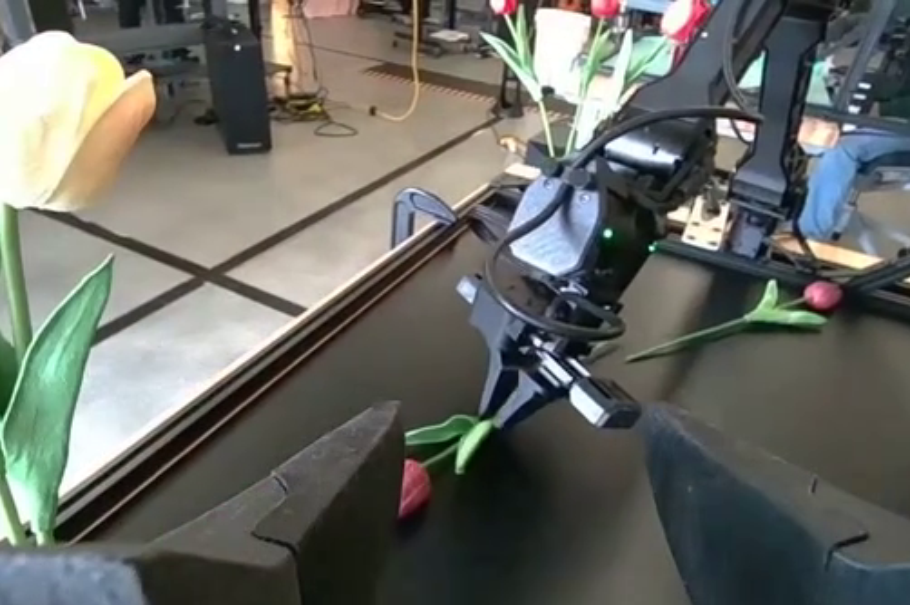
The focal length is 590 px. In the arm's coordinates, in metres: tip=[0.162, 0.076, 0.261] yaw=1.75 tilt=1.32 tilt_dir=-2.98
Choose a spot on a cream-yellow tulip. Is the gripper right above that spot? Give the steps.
Cream-yellow tulip: at (42, 125)
Spot straight below the gripper: below the picture
Offset right in the picture ≈ -0.123 m
Offset up in the picture ≈ 0.072 m
Picture right, in the arm's axes = (cos(yaw), sin(yaw)) = (cos(1.75), sin(1.75)) = (-0.178, 0.984)
Picture up, in the arm's axes = (-sin(yaw), cos(yaw)) = (-0.984, -0.178)
Move = offset right × picture right + offset up × picture up = -0.123 × (-0.178, 0.984) + 0.072 × (-0.984, -0.178) = (-0.049, -0.134) m
New position = tip + move = (0.162, 0.076) + (-0.049, -0.134) = (0.113, -0.058) m
Length of the move = √((-0.049)² + (-0.134)²) = 0.143 m
Lined up (within 0.02 m)? 0.143 ≥ 0.02, so no
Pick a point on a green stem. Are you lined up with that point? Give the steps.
Green stem: at (9, 238)
Spot straight below the gripper: below the picture
Offset right in the picture ≈ -0.141 m
Offset up in the picture ≈ 0.069 m
Picture right, in the arm's axes = (cos(yaw), sin(yaw)) = (cos(1.75), sin(1.75)) = (-0.178, 0.984)
Picture up, in the arm's axes = (-sin(yaw), cos(yaw)) = (-0.984, -0.178)
Move = offset right × picture right + offset up × picture up = -0.141 × (-0.178, 0.984) + 0.069 × (-0.984, -0.178) = (-0.043, -0.151) m
New position = tip + move = (0.162, 0.076) + (-0.043, -0.151) = (0.119, -0.075) m
Length of the move = √((-0.043)² + (-0.151)²) = 0.157 m
Lined up (within 0.02 m)? 0.157 ≥ 0.02, so no
